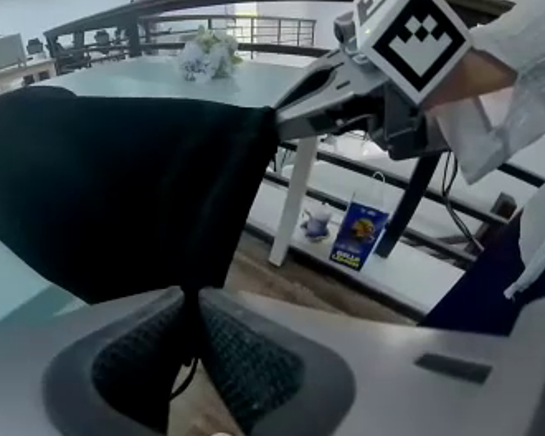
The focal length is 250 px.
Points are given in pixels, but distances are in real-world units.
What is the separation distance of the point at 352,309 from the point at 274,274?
32.5cm

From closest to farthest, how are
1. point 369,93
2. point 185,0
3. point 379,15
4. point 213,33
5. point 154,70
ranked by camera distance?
point 379,15
point 369,93
point 213,33
point 154,70
point 185,0

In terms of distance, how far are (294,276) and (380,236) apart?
366 millimetres

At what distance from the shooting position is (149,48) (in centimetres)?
97.6

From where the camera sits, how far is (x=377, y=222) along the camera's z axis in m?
0.85

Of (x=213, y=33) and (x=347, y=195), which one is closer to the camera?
(x=213, y=33)

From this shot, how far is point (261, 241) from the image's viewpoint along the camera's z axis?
1156 mm

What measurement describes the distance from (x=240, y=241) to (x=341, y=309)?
1.628 feet

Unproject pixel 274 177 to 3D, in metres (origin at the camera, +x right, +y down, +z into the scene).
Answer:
(0.015, -0.177, 1.120)

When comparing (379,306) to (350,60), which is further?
(379,306)

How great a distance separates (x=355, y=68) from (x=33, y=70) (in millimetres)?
2207

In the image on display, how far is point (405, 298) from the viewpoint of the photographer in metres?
0.95

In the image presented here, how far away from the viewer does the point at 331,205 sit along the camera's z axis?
1017 millimetres

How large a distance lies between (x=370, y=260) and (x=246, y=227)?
54.0cm

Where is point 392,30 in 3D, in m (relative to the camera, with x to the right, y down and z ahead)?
(0.087, -0.114, 0.138)

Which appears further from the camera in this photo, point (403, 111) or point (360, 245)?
point (360, 245)

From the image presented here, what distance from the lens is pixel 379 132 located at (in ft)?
0.76

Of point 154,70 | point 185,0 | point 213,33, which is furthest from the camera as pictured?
point 185,0

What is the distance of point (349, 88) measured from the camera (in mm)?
191

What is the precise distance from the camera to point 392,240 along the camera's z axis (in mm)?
994

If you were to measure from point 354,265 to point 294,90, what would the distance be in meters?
0.85

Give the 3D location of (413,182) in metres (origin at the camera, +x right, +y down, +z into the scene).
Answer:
(0.471, -0.101, 0.829)

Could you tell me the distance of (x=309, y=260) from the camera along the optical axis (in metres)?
1.08
